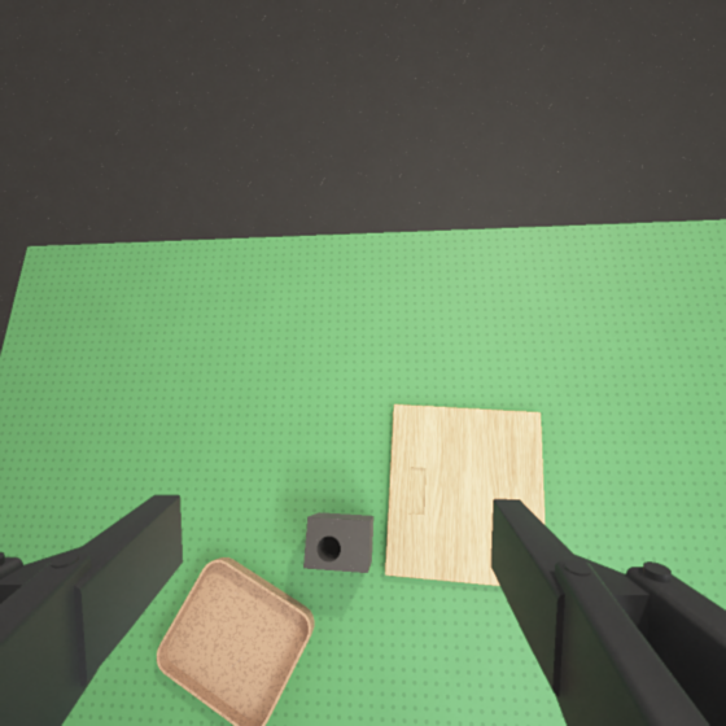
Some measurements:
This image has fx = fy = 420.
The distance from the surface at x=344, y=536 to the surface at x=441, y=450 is 14.3 cm.
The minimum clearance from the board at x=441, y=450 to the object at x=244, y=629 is 8.8 cm.
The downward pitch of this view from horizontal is 74 degrees.
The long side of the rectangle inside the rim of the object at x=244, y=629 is 12.8 cm.
